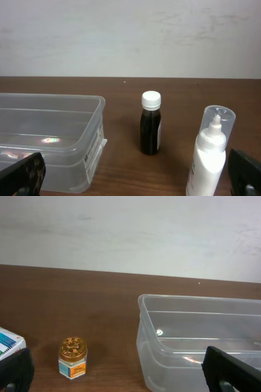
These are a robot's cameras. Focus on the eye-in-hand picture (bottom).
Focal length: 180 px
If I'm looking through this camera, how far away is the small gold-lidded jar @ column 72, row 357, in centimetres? Around 23.4 centimetres.
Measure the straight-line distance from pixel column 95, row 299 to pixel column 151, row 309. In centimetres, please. Roughly 18.9 centimetres.
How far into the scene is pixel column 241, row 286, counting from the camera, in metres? That's 0.693 metres.
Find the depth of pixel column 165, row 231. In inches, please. 23.3 inches, roughly.
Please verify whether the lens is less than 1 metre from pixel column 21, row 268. yep
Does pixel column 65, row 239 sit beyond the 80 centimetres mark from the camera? nope
